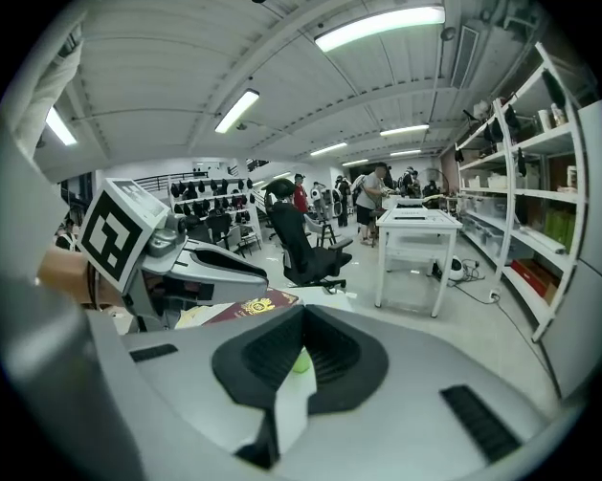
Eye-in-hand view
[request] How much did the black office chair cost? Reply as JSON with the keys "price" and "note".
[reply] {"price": null, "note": "The photo doesn't show what the chair cost, so I can't tell."}
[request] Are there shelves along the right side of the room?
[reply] Yes, tall white shelves stand along the right side.
[request] The point near (x=251, y=309) nearer to the lens than the spot at (x=285, y=115)?
[reply] Yes.
[request] The spot at (x=179, y=287) and the spot at (x=367, y=238): how much farther off is the second one? Round it.
[reply] ~2.9 m.
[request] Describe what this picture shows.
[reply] A wide fisheye view from a gripper shows a bright workshop-like room with a black office chair, a white table, shelves and several people in the background.
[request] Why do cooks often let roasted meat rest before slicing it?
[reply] Resting helps the meat keep more of its juices when it is cut.
[request] Judge whether the spot at (x=373, y=137) lies more than 2.8 m away from the camera.
[reply] Yes.
